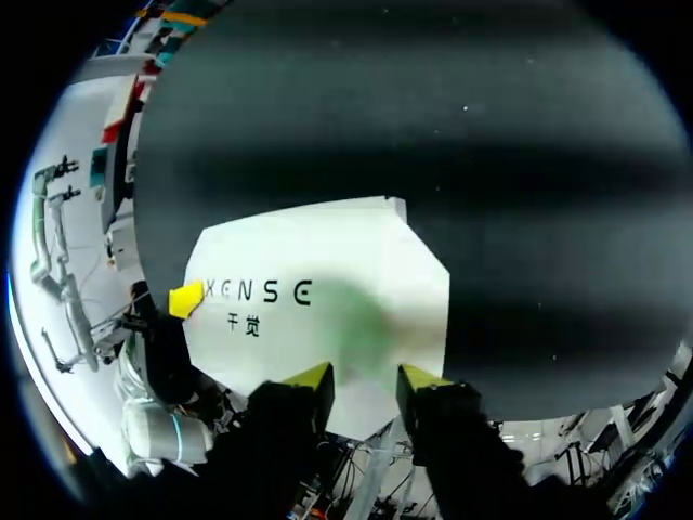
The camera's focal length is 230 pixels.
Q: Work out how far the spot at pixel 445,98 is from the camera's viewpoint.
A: around 4.7 inches
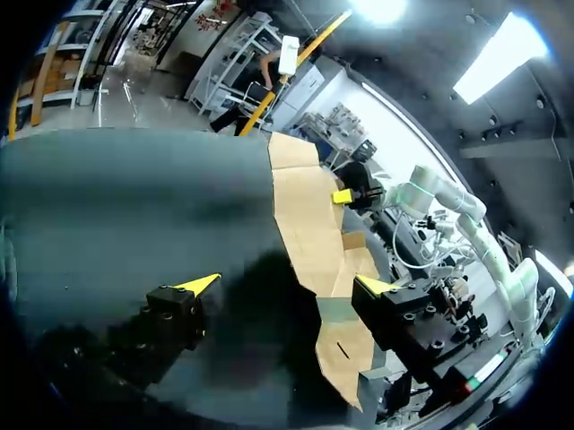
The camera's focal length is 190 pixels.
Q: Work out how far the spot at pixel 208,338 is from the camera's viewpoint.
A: around 5.6 inches
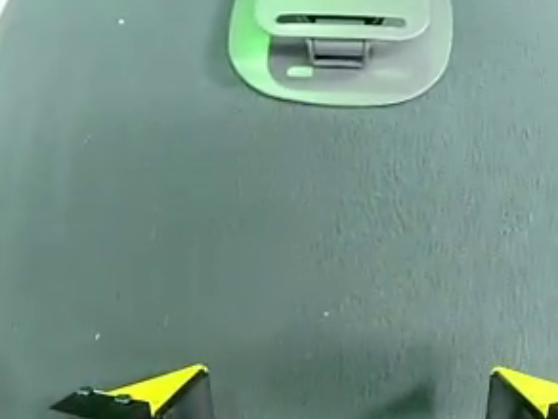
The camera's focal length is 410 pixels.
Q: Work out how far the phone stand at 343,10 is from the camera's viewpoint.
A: around 4.7 inches
